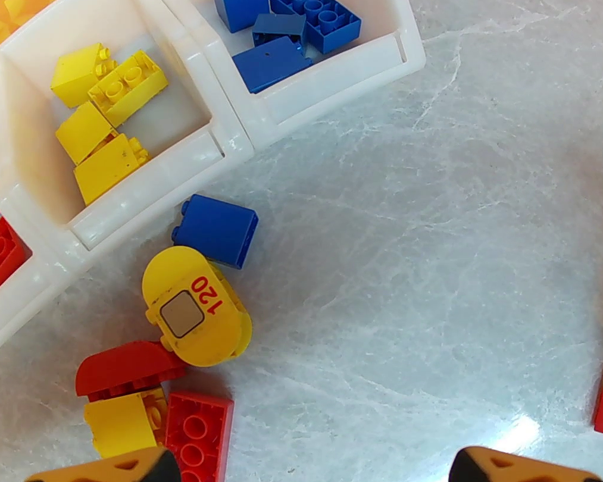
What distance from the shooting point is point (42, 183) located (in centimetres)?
18.5

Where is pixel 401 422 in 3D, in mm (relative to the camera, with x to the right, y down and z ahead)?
(55, 99, 198)

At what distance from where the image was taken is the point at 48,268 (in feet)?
0.611

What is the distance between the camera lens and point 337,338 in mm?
211

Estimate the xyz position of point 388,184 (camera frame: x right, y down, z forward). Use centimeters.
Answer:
(5.1, -3.4, 23.1)

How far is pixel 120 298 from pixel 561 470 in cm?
23.2

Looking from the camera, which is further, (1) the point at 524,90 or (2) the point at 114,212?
(1) the point at 524,90

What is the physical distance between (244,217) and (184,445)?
0.414ft

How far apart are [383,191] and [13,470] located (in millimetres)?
331

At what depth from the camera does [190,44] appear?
16.9cm

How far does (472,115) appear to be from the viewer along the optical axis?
0.241 m

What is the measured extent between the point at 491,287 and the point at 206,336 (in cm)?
16.0

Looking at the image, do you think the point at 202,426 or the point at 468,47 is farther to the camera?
the point at 468,47

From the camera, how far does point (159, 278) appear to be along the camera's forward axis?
19.1 centimetres

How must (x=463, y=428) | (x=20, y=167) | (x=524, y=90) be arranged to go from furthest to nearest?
1. (x=524, y=90)
2. (x=463, y=428)
3. (x=20, y=167)

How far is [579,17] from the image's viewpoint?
0.271m

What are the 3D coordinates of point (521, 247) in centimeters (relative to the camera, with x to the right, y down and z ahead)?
(13.5, 0.2, 21.8)

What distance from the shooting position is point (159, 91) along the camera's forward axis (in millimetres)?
252

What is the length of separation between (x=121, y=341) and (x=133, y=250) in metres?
0.056

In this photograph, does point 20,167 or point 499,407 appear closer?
point 20,167

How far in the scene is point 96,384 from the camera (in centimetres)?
17.9

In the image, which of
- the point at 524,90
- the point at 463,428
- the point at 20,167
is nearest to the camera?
the point at 20,167

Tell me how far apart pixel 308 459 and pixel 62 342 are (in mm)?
170
